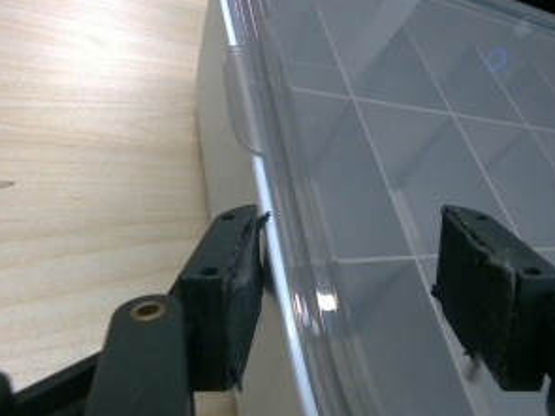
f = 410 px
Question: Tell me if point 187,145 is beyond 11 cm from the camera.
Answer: Yep.

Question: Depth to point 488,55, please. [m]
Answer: 0.239 m.

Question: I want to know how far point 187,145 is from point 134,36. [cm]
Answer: Roughly 8.4 cm in a straight line.

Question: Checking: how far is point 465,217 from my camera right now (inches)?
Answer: I'd say 3.5 in.

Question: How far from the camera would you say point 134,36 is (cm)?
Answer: Depth: 24.6 cm.

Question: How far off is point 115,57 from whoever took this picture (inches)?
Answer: I'd estimate 9.1 in.

